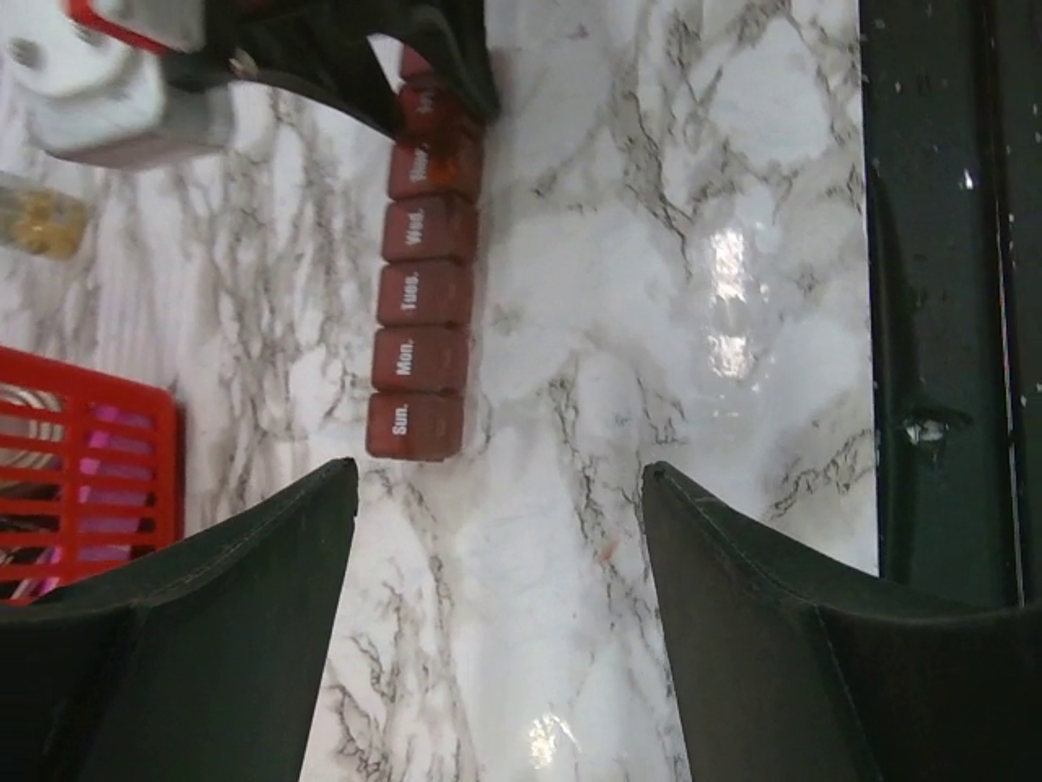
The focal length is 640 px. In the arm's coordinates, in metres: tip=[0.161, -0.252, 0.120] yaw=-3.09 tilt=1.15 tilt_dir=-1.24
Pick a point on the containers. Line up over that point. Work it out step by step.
Containers: at (427, 294)
Spot straight below the gripper: (652, 496)
Gap right in the image ≈ -0.085 m
Gap up in the image ≈ 0.084 m
Image right, in the arm's axes = (cos(yaw), sin(yaw)) = (cos(-3.09), sin(-3.09)) = (-0.999, -0.052)
Image up, in the arm's axes = (-sin(yaw), cos(yaw)) = (0.052, -0.999)
Move = gap right · image right + gap up · image up = -0.085 · (-0.999, -0.052) + 0.084 · (0.052, -0.999) = (0.089, -0.079) m
Target = tip + move = (0.161, -0.252) + (0.089, -0.079) = (0.250, -0.331) m
Length of the move = √(0.089² + (-0.079)²) = 0.119 m
Already lined up (within 0.02 m)? 0.119 ≥ 0.02, so no
